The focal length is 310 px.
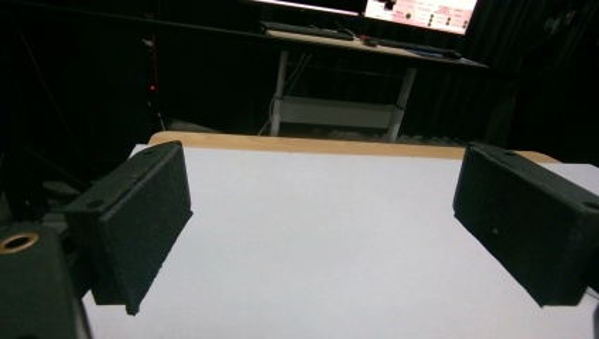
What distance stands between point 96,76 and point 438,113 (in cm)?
249.4

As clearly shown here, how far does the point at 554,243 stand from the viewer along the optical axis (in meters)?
0.071

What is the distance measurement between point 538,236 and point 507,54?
2.892m

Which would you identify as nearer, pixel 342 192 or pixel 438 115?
pixel 342 192

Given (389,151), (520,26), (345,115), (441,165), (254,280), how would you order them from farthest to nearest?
1. (520,26)
2. (345,115)
3. (389,151)
4. (441,165)
5. (254,280)

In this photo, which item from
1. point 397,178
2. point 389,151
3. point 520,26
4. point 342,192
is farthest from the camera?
point 520,26

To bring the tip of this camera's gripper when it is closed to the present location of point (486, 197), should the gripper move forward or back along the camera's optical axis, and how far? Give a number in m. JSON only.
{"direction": "back", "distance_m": 0.021}

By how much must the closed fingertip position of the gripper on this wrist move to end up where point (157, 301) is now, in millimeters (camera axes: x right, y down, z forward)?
(-107, 88, 96)

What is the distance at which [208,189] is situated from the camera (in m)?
0.338

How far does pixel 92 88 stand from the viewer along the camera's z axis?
1.165 metres

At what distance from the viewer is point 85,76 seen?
3.698 ft

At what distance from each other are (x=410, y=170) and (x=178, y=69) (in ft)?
5.981

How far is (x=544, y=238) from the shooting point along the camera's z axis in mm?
73

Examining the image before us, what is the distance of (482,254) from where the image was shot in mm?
305

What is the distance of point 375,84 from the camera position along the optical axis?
233.1 cm

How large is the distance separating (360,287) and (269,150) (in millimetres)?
283

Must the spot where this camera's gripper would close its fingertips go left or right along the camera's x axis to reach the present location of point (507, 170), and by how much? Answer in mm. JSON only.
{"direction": "right", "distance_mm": 47}

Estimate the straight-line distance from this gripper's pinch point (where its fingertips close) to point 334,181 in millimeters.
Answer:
288

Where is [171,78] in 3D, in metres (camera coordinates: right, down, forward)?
(-0.811, -0.579, 1.936)

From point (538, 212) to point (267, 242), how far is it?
22.7 cm

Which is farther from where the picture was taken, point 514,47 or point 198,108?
point 514,47

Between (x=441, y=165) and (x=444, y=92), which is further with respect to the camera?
(x=444, y=92)

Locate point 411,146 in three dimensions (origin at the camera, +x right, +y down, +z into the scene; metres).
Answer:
(0.217, -0.046, 0.592)

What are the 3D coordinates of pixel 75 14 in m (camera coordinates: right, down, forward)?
(-0.628, -0.434, 0.852)

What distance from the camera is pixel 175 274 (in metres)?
0.230

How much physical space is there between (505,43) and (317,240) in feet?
9.048

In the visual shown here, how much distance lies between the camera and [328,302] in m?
0.227
